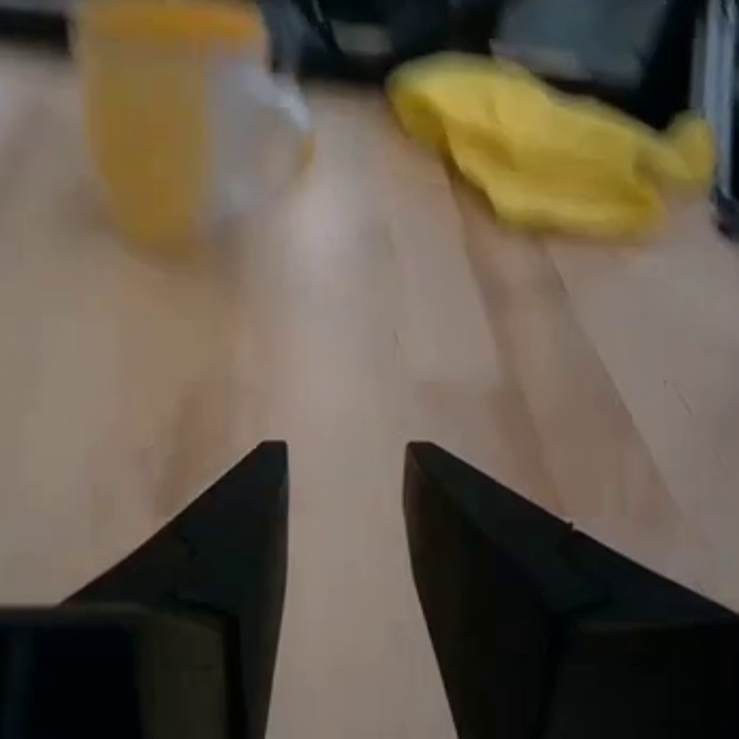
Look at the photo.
How far left/right must the TCP travel to sit in line with the mug located at (167, 109)? I need it in metres. -> 0.065 left
How far is the mug located at (167, 109) from the tool's pointing line, up or down, in the wrist camera image? I need it in metres. -> 0.056 up
How far does the TCP still need to travel forward to reach the level of the mug located at (167, 109)? I need it in metres. Leave out the unit. -> 0.213
